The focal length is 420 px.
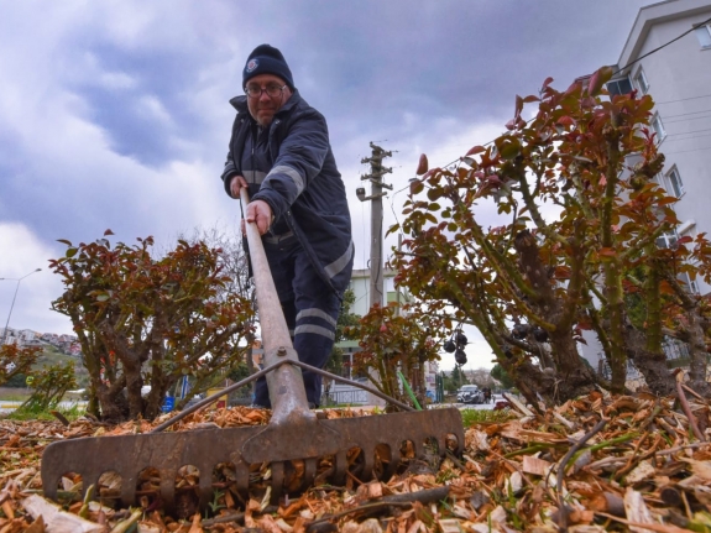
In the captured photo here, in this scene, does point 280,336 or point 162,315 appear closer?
point 280,336

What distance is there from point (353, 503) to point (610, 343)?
171 centimetres

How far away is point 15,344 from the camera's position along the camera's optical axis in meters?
6.05

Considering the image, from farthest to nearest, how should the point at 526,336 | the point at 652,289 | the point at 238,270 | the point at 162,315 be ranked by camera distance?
the point at 238,270, the point at 162,315, the point at 526,336, the point at 652,289

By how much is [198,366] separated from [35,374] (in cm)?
518

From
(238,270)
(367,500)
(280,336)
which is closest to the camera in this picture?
(367,500)

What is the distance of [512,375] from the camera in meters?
2.24

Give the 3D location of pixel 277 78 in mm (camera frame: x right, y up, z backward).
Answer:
(-563, 1349, -2987)

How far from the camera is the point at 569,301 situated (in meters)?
1.84

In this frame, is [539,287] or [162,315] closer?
[539,287]

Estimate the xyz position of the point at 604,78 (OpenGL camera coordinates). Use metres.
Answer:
(0.99, 0.75, -1.70)

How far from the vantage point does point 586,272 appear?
2.37 m

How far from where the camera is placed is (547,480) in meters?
1.02

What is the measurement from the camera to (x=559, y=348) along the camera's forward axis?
6.70 ft

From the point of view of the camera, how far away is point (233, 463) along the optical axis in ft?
3.53

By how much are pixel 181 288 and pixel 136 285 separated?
54 cm

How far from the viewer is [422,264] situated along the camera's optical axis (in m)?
2.51

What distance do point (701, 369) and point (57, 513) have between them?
2596mm

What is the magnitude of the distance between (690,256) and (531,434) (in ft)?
6.95

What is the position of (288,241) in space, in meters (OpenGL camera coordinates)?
(-0.47, 0.17, -2.93)

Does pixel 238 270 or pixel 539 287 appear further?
pixel 238 270

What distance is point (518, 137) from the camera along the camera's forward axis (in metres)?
1.77

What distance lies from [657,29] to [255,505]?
2130cm
